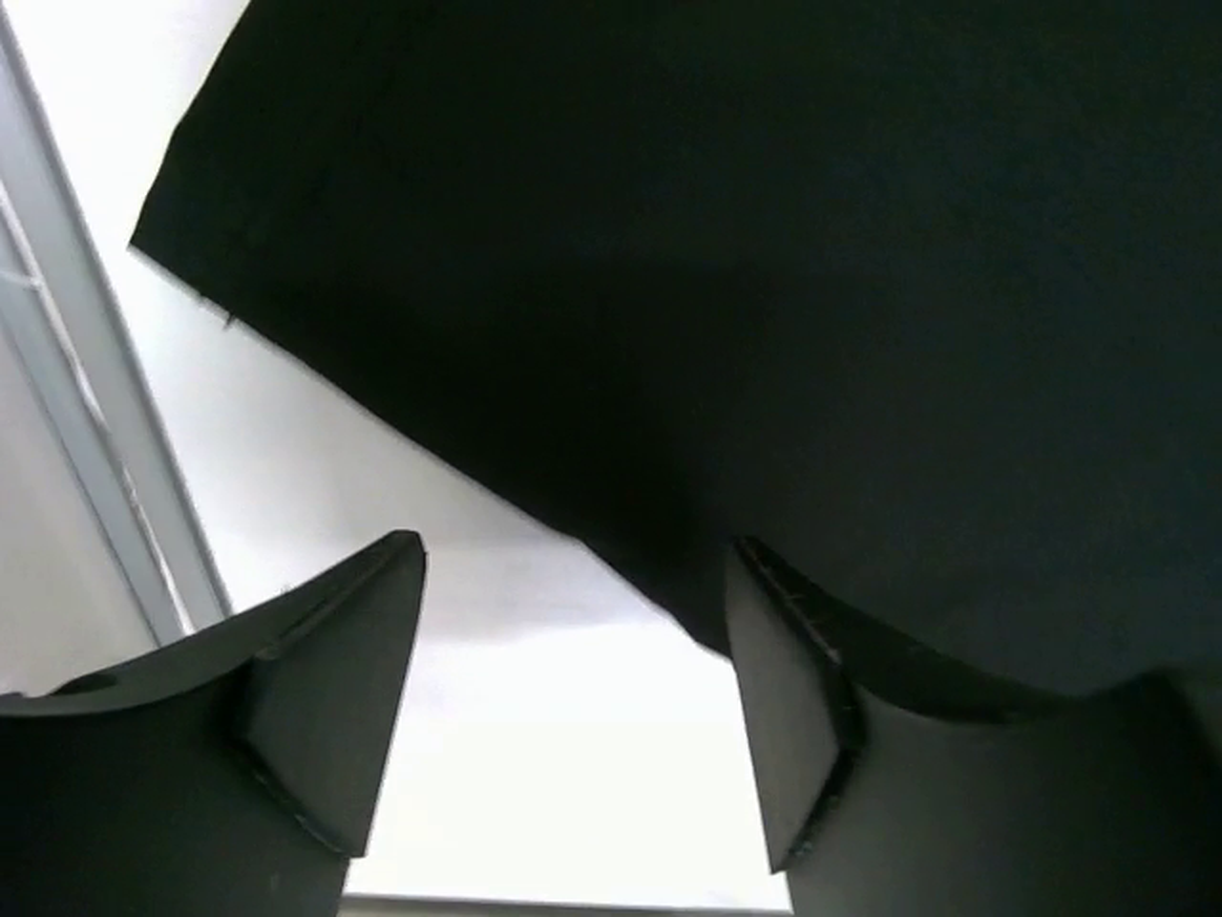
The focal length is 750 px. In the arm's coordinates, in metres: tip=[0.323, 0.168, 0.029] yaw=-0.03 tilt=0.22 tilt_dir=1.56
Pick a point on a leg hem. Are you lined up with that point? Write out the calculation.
Leg hem: pixel (306, 249)
Going straight down, the gripper lands at: (574, 476)
Gap right in the image ≈ -0.048 m
Gap up in the image ≈ 0.054 m
Image right, in the arm's axes = (cos(yaw), sin(yaw)) = (cos(-0.03), sin(-0.03)) = (1.000, -0.030)
Image up, in the arm's axes = (-sin(yaw), cos(yaw)) = (0.030, 1.000)
Move = gap right × image right + gap up × image up = -0.048 × (1.000, -0.030) + 0.054 × (0.030, 1.000) = (-0.046, 0.055) m
Goal = tip + move = (0.323, 0.168) + (-0.046, 0.055) = (0.277, 0.223) m
Length of the move = √((-0.046)² + 0.055²) = 0.072 m
Lined up (within 0.02 m)? 0.072 ≥ 0.02, so no
